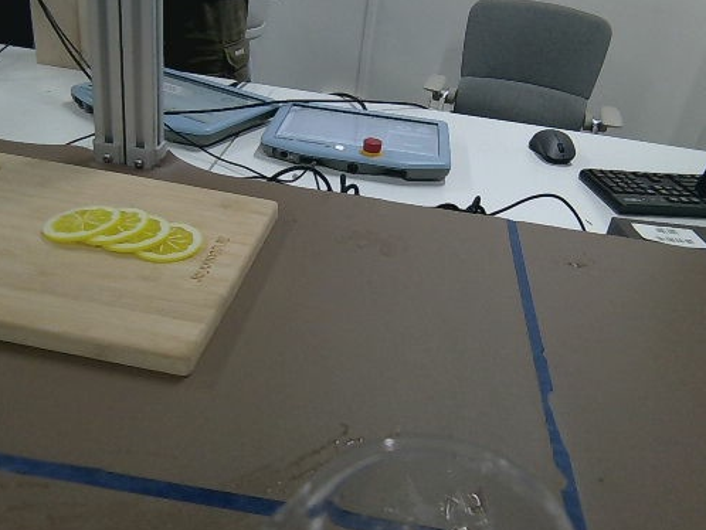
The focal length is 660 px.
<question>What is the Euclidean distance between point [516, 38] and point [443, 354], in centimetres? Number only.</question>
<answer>178.8</answer>
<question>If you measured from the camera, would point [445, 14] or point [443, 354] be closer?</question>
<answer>point [443, 354]</answer>
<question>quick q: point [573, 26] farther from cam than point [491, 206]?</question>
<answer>Yes</answer>
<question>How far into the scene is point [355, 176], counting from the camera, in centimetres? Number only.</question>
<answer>98.6</answer>
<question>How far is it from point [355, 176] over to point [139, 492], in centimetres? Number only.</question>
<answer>69.8</answer>
